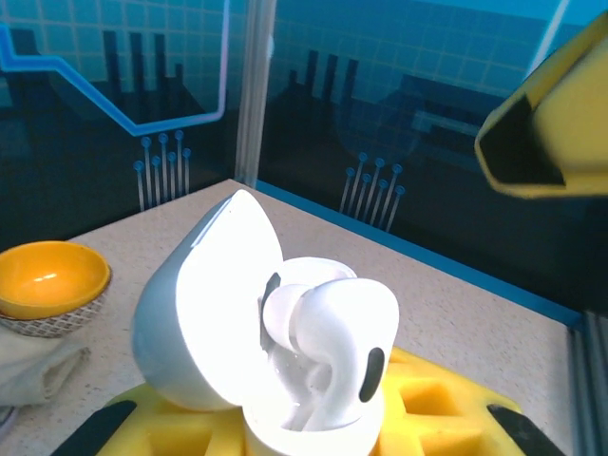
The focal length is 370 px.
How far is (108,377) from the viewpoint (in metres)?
0.383

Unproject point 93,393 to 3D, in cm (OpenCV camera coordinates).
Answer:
(-21.0, 16.6, 36.5)

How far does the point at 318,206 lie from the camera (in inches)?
32.52

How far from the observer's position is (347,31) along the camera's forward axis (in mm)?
666

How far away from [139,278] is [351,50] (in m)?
0.532

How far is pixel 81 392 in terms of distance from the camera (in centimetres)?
36.4

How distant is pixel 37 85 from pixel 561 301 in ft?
2.829

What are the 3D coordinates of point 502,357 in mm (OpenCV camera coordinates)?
(267, 176, 495)

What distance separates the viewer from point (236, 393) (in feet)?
0.174

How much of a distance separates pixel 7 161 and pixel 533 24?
0.743 metres

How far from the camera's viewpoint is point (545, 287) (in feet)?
2.102

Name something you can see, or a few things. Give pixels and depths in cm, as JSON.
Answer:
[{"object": "case", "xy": [204, 313], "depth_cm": 5.5}]

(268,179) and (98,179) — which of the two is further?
(268,179)

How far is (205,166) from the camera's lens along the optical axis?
2.580 feet

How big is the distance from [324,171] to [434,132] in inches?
9.52

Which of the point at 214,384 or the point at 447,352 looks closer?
the point at 214,384

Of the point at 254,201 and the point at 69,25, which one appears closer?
the point at 254,201

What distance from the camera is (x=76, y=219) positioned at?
579 millimetres
